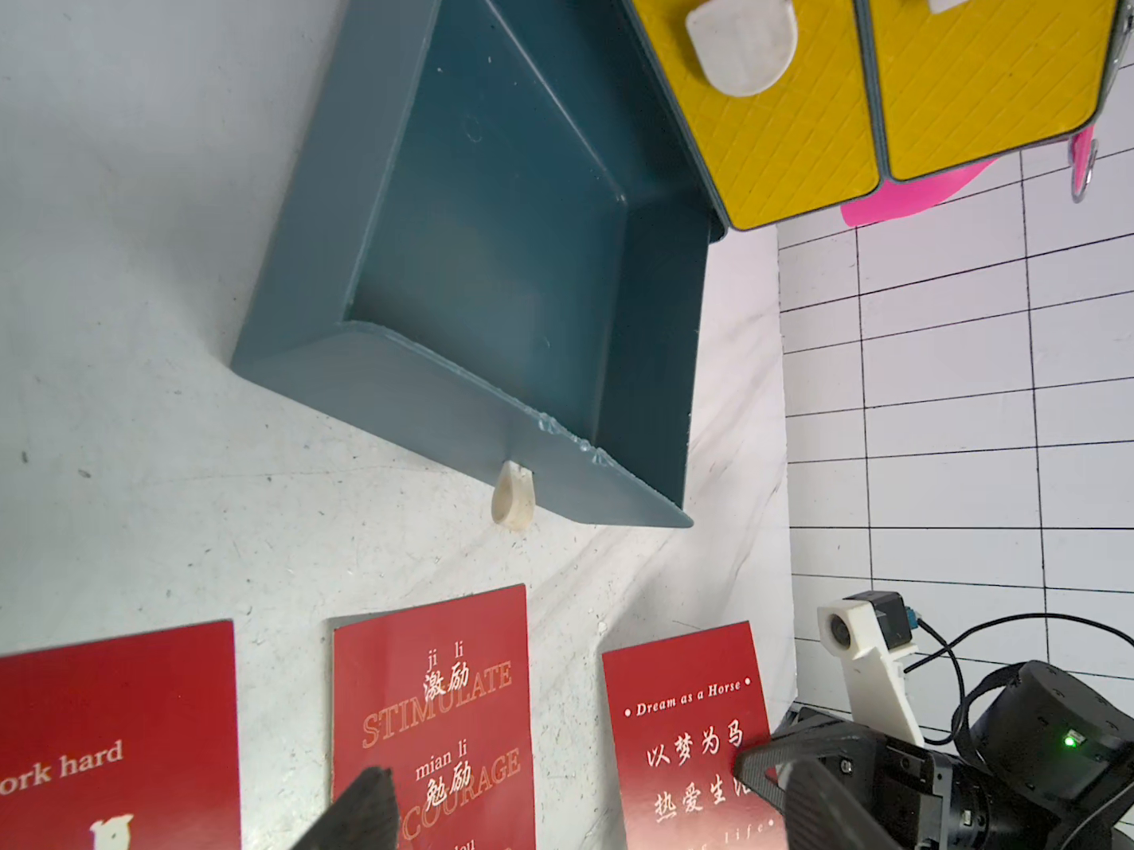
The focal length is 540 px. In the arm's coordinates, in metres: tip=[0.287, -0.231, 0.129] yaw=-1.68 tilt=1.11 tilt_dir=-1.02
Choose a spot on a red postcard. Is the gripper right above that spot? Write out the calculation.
Red postcard: pixel (682, 688)
Going straight down, the gripper lands at: (253, 694)
Offset right in the picture: about 0.226 m
Offset up in the picture: about -0.039 m
Picture right, in the arm's axes = (cos(yaw), sin(yaw)) = (cos(-1.68), sin(-1.68)) = (-0.109, -0.994)
Picture up, in the arm's axes = (-sin(yaw), cos(yaw)) = (0.994, -0.109)
Move = offset right * picture right + offset up * picture up = 0.226 * (-0.109, -0.994) + (-0.039) * (0.994, -0.109) = (-0.063, -0.220) m
New position = tip + move = (0.287, -0.231) + (-0.063, -0.220) = (0.224, -0.451) m
Distance to move = sqrt((-0.063)^2 + (-0.220)^2) = 0.229 m
Lined up (within 0.02 m)? 0.229 >= 0.02, so no
